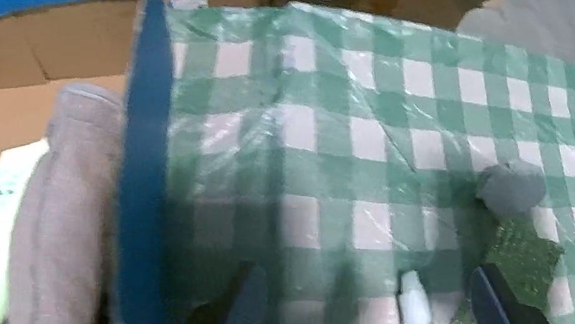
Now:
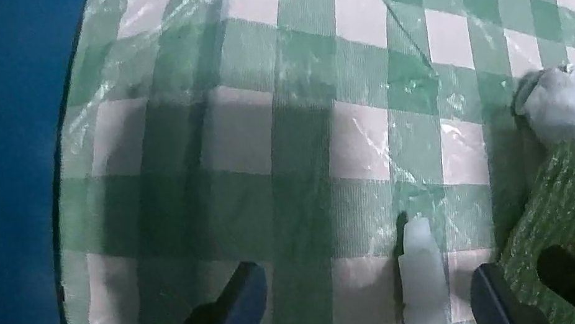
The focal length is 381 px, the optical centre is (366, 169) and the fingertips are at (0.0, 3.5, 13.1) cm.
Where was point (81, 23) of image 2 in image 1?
[167, 137]
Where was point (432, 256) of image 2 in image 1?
[421, 296]
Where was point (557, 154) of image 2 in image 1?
[503, 225]
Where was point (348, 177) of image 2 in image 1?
[365, 248]
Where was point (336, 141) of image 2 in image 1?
[357, 226]
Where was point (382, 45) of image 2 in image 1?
[382, 159]
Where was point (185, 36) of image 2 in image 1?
[256, 158]
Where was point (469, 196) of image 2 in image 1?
[444, 257]
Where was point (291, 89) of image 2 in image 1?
[328, 194]
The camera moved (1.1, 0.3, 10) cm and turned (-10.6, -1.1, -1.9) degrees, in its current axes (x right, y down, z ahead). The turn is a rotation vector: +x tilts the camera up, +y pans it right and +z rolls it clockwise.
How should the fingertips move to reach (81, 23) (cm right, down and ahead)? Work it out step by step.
Same point in image 1: (167, 137)
Lens distortion: too large to triangulate
Estimated depth ≈ 15.1 cm
Right of the camera ≈ -15.3 cm
Down from the camera ≈ -7.8 cm
Offset = (right, down, depth) - fingertips = (-15.3, -7.8, 15.1) - (0.0, 3.5, 13.1) = (-15.3, -11.3, 2.0) cm
Between the fingers? no
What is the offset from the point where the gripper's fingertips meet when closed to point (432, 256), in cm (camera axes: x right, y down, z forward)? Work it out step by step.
Same point in image 1: (421, 296)
Lens distortion: too large to triangulate
Estimated depth ≈ 16.9 cm
Right of the camera ≈ 3.0 cm
Down from the camera ≈ 4.0 cm
Offset = (right, down, depth) - fingertips = (3.0, 4.0, 16.9) - (0.0, 3.5, 13.1) = (3.0, 0.5, 3.8) cm
Between the fingers? no
